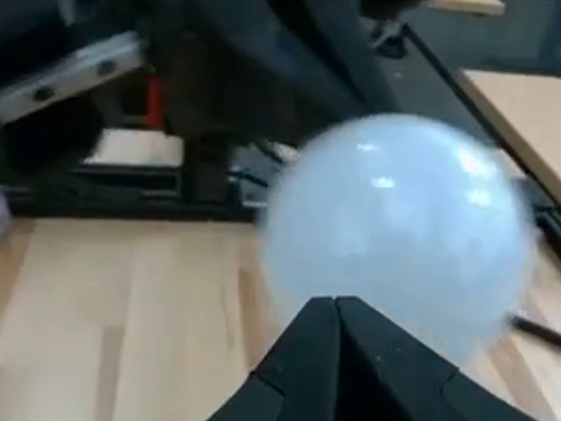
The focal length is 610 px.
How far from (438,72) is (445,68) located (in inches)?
3.15

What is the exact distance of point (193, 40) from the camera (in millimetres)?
176

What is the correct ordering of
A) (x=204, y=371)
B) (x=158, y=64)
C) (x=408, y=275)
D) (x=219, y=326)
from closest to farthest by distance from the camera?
(x=408, y=275) → (x=158, y=64) → (x=204, y=371) → (x=219, y=326)

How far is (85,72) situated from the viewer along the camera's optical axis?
18.1 cm

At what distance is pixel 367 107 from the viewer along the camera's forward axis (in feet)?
0.541

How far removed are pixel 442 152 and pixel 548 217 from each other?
1.866 ft

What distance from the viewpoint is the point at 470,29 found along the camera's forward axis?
3627 mm

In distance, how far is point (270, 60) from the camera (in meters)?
0.171

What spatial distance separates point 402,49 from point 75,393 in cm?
313.2

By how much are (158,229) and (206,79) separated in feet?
1.324

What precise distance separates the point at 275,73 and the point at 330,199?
61mm

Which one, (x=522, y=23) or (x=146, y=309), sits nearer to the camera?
(x=146, y=309)

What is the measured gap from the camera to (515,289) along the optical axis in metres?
0.126

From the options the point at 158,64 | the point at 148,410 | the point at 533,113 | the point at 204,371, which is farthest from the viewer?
the point at 533,113

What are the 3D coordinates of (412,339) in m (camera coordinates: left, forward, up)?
(-0.019, 0.085, -0.018)

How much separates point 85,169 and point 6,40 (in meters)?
0.459

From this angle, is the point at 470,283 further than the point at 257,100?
No

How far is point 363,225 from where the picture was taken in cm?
12.0

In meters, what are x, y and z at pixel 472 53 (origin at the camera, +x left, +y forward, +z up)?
(-1.053, 3.325, 0.861)

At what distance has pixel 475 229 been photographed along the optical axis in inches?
4.72

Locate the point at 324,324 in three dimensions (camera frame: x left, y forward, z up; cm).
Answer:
(-0.7, 9.1, -1.7)

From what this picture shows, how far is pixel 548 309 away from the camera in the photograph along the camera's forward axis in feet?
1.767

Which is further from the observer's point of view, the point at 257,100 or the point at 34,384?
the point at 34,384
